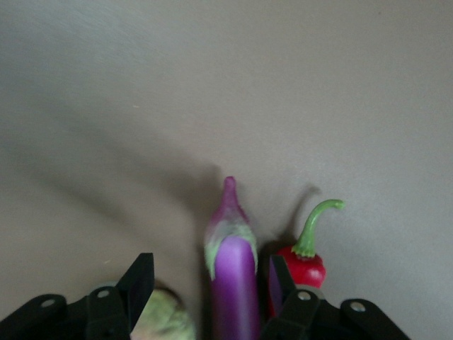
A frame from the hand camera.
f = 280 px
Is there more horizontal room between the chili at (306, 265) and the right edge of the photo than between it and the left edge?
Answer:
No
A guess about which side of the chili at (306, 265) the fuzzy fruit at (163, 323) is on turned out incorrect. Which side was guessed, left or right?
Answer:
Right
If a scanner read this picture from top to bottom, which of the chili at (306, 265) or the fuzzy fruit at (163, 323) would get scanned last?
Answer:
The fuzzy fruit
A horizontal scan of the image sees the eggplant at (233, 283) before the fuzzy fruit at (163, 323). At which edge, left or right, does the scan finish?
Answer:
Left
